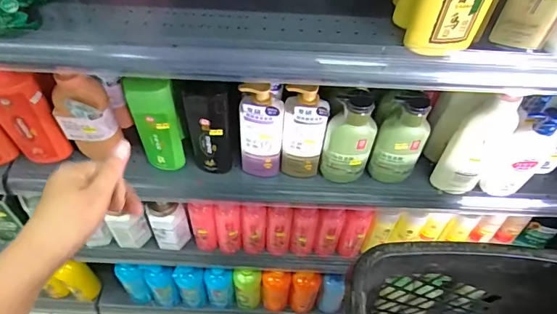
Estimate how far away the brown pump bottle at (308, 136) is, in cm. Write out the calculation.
Endpoints: (309, 85), (302, 177)
Actual span ≈ 16.2 cm
Span in pixels = √((309 - 302)² + (177 - 85)²) = 92 px
Focal length ≈ 420 px
Depth = focal length × actual span / span in pixels = 420 × 16.2 / 92 = 74.0 cm
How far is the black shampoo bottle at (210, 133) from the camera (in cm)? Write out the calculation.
Endpoints: (206, 83), (216, 173)
Actual span ≈ 15.9 cm
Span in pixels = √((216 - 206)² + (173 - 83)²) = 91 px
Depth = focal length × actual span / span in pixels = 420 × 15.9 / 91 = 73.4 cm
